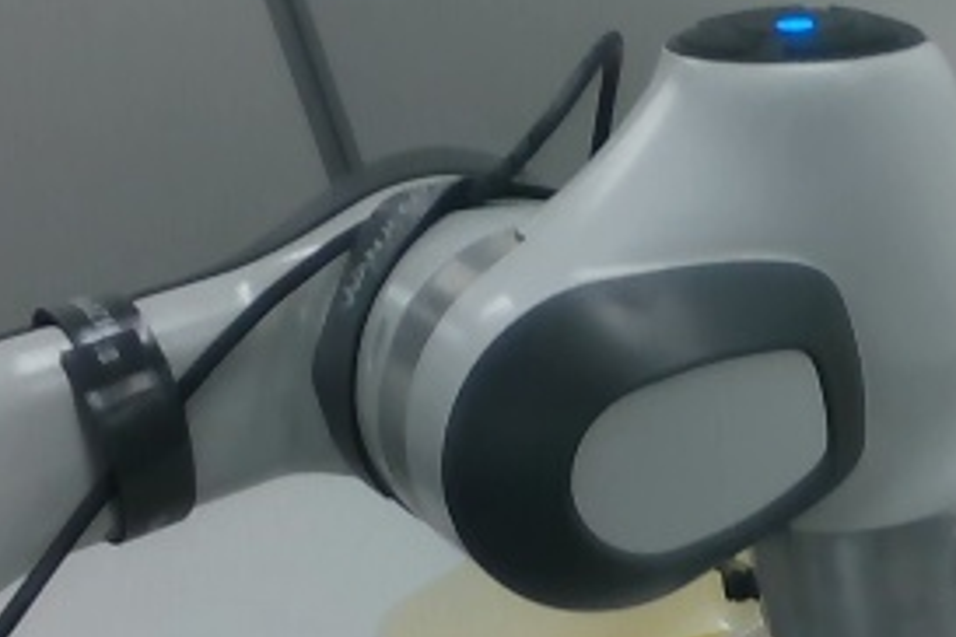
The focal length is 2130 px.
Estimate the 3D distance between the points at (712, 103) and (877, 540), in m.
0.129
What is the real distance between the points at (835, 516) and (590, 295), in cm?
10.6
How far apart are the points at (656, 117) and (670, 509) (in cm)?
10.1
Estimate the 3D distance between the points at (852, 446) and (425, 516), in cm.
11.2
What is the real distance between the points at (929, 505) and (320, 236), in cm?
18.8
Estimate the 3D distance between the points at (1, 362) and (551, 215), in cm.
15.1
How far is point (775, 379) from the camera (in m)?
0.525
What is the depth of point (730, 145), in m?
0.530
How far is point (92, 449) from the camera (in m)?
0.571
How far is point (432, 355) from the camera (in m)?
0.528
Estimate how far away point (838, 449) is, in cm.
54.7
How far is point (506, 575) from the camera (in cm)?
53.1
